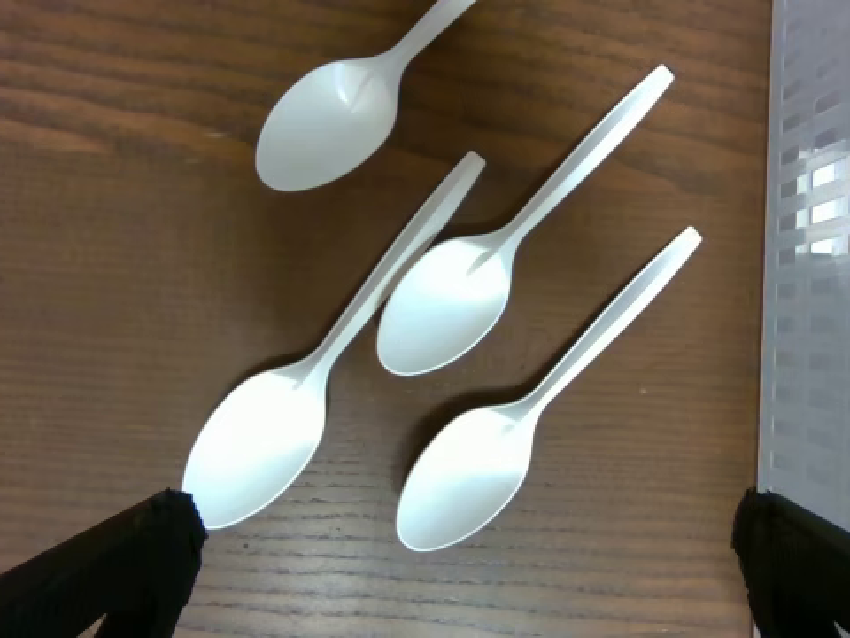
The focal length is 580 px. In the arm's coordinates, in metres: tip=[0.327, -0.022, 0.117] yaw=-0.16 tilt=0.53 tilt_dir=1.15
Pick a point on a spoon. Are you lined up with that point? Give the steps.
Spoon: at (448, 300)
Spot straight below the gripper: (410, 424)
Offset right in the picture: about 0.013 m
Offset up in the picture: about 0.047 m
Picture right, in the arm's axes = (cos(yaw), sin(yaw)) = (cos(-0.16), sin(-0.16)) = (0.987, -0.159)
Picture up, in the arm's axes = (-sin(yaw), cos(yaw)) = (0.159, 0.987)
Move = offset right * picture right + offset up * picture up = 0.013 * (0.987, -0.159) + 0.047 * (0.159, 0.987) = (0.020, 0.044) m
New position = tip + move = (0.327, -0.022) + (0.020, 0.044) = (0.347, 0.022) m
Length of the move = sqrt(0.020^2 + 0.044^2) = 0.048 m
Lined up (within 0.02 m)? 0.048 >= 0.02, so no
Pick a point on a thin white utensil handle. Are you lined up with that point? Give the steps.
Thin white utensil handle: at (625, 307)
Spot straight below the gripper: (410, 424)
Offset right in the picture: about 0.086 m
Offset up in the picture: about 0.045 m
Picture right, in the arm's axes = (cos(yaw), sin(yaw)) = (cos(-0.16), sin(-0.16)) = (0.987, -0.159)
Picture up, in the arm's axes = (-sin(yaw), cos(yaw)) = (0.159, 0.987)
Move = offset right * picture right + offset up * picture up = 0.086 * (0.987, -0.159) + 0.045 * (0.159, 0.987) = (0.092, 0.031) m
New position = tip + move = (0.327, -0.022) + (0.092, 0.031) = (0.419, 0.009) m
Length of the move = sqrt(0.092^2 + 0.031^2) = 0.097 m
Lined up (within 0.02 m)? 0.097 >= 0.02, so no
